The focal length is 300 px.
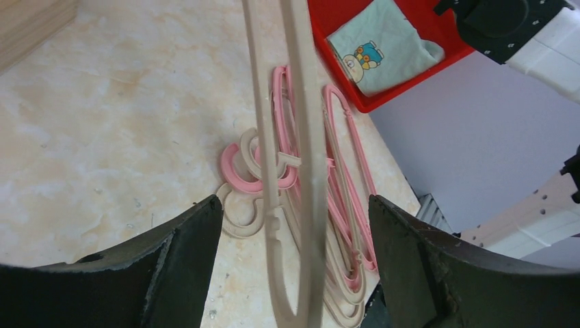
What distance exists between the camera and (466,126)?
0.72 metres

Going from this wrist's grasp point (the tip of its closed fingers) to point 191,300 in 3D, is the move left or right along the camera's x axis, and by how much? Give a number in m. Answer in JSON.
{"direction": "left", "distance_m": 0.037}

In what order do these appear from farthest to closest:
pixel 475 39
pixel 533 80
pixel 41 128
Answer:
1. pixel 533 80
2. pixel 41 128
3. pixel 475 39

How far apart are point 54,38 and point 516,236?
2.080 feet

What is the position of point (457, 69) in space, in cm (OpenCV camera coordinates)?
(38.1, -22.3, 68.8)

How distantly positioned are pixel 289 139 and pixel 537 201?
14.30 inches

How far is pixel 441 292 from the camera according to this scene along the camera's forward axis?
0.07 metres

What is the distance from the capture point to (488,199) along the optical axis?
0.75 m

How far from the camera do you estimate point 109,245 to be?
0.930 feet

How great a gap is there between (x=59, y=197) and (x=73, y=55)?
0.17 m

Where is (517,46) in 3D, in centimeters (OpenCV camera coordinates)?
(19.0, -10.1, 25.0)

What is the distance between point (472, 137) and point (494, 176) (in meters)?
0.11

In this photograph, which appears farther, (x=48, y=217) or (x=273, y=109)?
(x=273, y=109)

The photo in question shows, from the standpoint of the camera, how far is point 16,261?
237 mm

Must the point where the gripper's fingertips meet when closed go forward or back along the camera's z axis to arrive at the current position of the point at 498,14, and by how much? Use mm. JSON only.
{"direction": "forward", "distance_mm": 81}

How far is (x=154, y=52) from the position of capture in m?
0.40

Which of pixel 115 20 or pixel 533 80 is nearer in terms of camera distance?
pixel 115 20

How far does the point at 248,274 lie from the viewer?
369 mm

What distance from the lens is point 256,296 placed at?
365 mm

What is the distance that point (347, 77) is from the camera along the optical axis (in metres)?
0.72

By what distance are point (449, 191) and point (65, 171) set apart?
830 millimetres

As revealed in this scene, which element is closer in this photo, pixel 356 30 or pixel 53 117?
pixel 53 117

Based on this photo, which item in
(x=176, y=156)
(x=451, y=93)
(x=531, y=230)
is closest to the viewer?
(x=176, y=156)

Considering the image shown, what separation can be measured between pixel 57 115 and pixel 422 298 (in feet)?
1.18

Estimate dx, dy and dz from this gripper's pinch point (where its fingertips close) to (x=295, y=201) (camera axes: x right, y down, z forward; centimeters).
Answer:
(0.1, 4.0, 31.2)

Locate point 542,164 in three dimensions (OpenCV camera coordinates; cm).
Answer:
(56.1, 0.1, 66.3)

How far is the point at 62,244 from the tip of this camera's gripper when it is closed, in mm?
240
